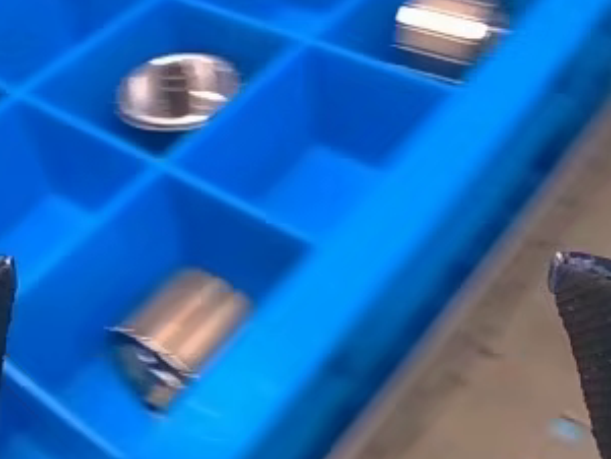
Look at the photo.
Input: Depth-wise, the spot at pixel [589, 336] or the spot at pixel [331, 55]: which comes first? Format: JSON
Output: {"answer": "spot at pixel [589, 336]"}
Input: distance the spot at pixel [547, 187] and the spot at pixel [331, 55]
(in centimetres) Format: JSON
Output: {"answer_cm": 6.2}
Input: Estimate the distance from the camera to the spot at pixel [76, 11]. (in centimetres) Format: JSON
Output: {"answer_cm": 25.1}
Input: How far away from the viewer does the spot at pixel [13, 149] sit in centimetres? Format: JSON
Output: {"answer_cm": 20.7}
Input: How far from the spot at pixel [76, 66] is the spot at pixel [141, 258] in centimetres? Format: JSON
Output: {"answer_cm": 6.2}
